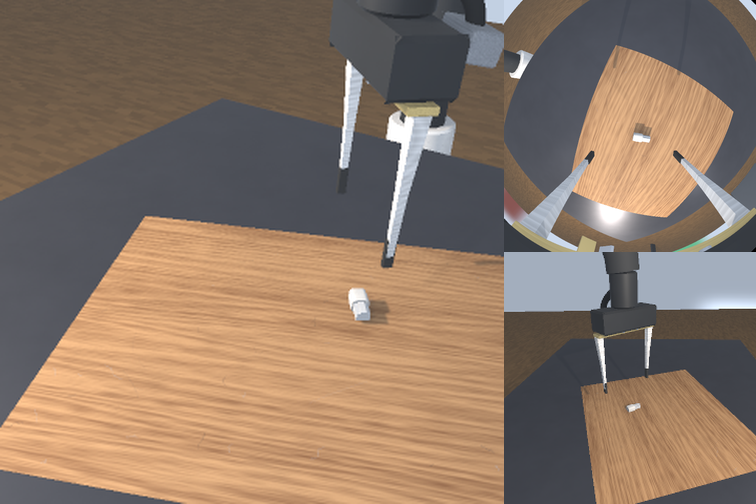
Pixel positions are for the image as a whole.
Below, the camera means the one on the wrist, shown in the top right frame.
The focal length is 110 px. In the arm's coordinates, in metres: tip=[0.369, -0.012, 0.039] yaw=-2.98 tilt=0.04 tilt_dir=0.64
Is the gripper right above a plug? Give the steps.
Plug: pixel (641, 137)
Where the gripper would land: (633, 139)
Gap right in the picture ≈ 0.015 m
Gap up in the picture ≈ 0.004 m
Picture right, in the arm's axes = (cos(yaw), sin(yaw)) = (cos(-2.98), sin(-2.98)) = (-0.987, -0.161)
Picture up, in the arm's axes = (-sin(yaw), cos(yaw)) = (0.161, -0.987)
Move = gap right × picture right + gap up × picture up = 0.015 × (-0.987, -0.161) + 0.004 × (0.161, -0.987) = (-0.014, -0.006) m
Target = tip + move = (0.369, -0.012) + (-0.014, -0.006) = (0.355, -0.018) m
Length of the move = √((-0.014)² + (-0.006)²) = 0.015 m
Lined up (within 0.02 m)? 0.015 < 0.02, so yes
